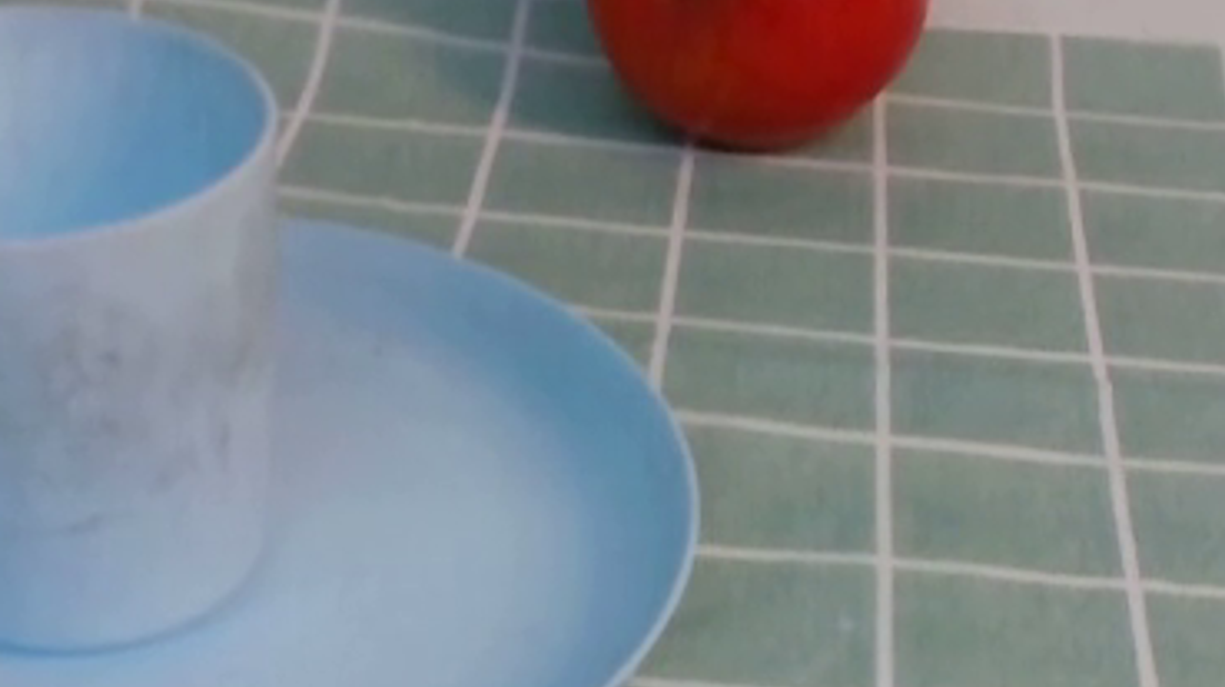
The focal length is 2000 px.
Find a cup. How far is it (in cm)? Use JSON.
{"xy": [54, 320], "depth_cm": 29.4}
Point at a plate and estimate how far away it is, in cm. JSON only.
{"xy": [439, 585], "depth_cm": 37.4}
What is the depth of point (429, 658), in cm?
36.0
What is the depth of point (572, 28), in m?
0.549
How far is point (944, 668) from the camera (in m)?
0.375
